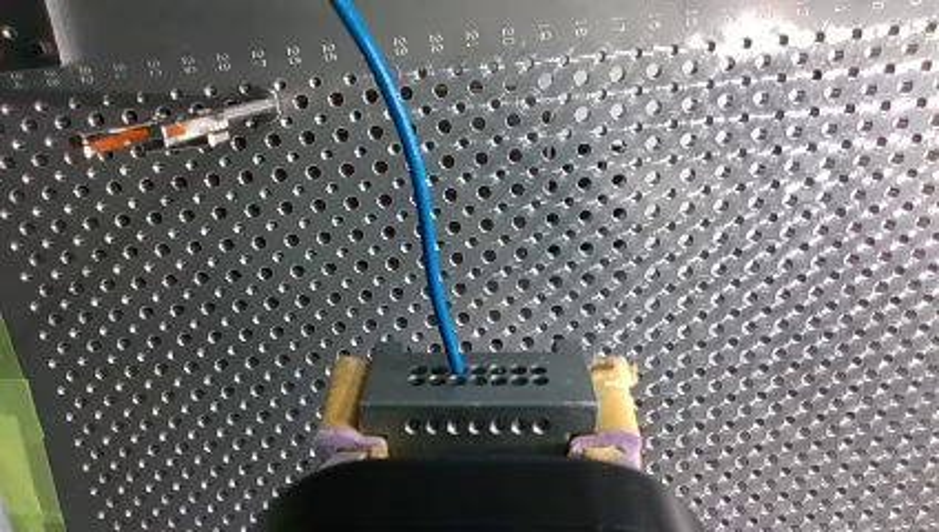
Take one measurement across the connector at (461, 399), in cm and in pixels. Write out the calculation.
True size ≈ 4.1 cm
Opposite edges: (355, 399), (596, 399)
Size in pixels = 596 - 355 = 241 px
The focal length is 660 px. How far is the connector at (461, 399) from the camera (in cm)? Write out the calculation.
Distance from the camera = focal length × true size / size in pixels = 660 × 4.1 / 241 = 11.2 cm
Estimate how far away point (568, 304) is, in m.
0.42
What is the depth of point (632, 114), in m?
0.38
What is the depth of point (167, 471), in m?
0.47
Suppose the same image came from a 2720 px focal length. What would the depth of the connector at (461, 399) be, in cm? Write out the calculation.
Distance from the camera = focal length × true size / size in pixels = 2720 × 4.1 / 241 = 46.3 cm
